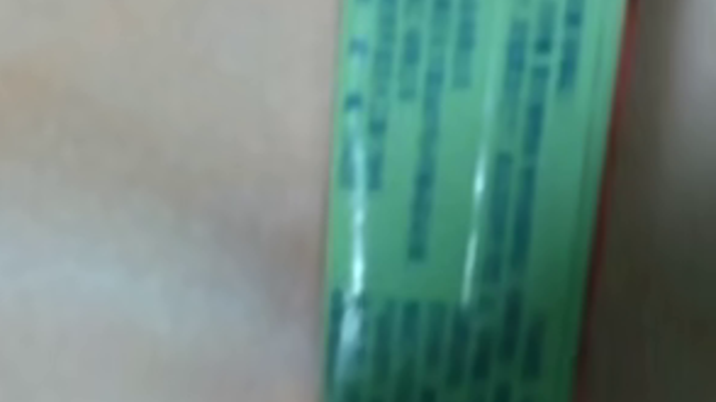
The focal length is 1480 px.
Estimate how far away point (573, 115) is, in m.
0.149
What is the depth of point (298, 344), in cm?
17.2
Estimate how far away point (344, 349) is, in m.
0.154
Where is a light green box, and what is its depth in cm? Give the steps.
Position in the image: (473, 227)
Endpoints: (324, 326), (578, 349)
Apparent size = √((578 − 324)² + (349 − 326)²) = 255 px
Real size ≈ 2.7 cm
Distance = focal length × real size / apparent size = 1480 × 2.7 / 255 = 15.7 cm
